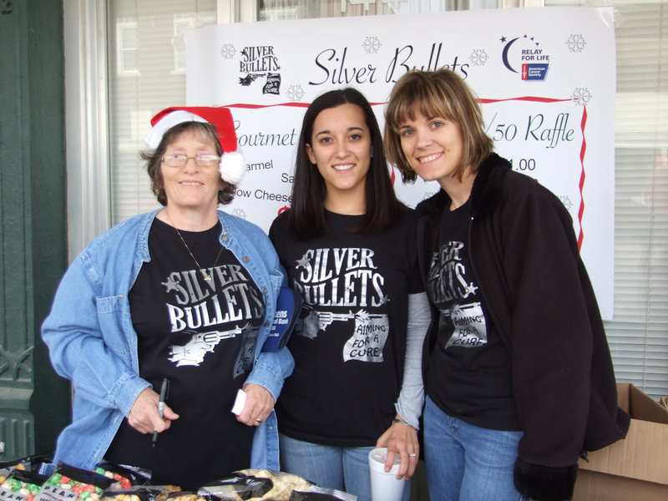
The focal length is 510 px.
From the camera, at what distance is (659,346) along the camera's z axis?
2760mm

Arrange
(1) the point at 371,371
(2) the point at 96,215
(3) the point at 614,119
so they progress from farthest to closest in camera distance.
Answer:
(2) the point at 96,215
(3) the point at 614,119
(1) the point at 371,371

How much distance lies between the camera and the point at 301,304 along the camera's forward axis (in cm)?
180

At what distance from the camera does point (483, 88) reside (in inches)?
106

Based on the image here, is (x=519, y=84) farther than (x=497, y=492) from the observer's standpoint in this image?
Yes

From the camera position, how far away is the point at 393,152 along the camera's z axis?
1.79 metres

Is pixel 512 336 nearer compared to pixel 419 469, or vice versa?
pixel 512 336

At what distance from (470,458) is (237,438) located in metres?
0.73

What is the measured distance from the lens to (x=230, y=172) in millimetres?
1718

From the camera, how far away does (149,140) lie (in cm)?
170

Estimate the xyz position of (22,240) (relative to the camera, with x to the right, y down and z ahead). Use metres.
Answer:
(-1.69, -0.06, 2.77)

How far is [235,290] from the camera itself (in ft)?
5.44

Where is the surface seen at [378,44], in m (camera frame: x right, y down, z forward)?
(0.24, -1.11, 2.75)

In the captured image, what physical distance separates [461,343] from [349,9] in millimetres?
2180

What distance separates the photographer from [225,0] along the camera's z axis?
2988 millimetres

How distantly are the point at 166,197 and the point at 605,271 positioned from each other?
216 cm

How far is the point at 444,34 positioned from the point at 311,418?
6.76 feet

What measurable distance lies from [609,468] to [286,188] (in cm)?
202

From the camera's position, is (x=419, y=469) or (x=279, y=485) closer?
(x=279, y=485)

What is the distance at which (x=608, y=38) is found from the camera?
2566 mm

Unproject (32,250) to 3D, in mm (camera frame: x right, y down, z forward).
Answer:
(-1637, -2, 2773)

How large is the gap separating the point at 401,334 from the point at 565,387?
649mm

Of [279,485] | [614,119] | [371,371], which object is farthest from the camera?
[614,119]
